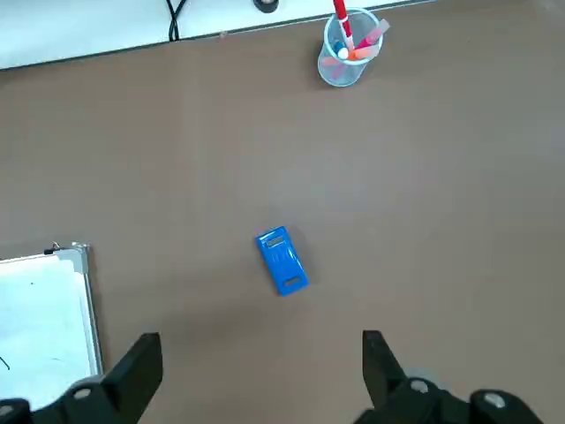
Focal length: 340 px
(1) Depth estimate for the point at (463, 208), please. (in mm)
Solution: ~603 millimetres
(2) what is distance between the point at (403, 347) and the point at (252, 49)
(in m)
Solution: ~0.589 metres
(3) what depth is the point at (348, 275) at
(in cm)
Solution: ~59.8 centimetres
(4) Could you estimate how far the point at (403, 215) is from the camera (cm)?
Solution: ~60.1 centimetres
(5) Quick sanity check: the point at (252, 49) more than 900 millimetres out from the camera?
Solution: No
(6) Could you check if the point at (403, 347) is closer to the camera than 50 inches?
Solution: Yes
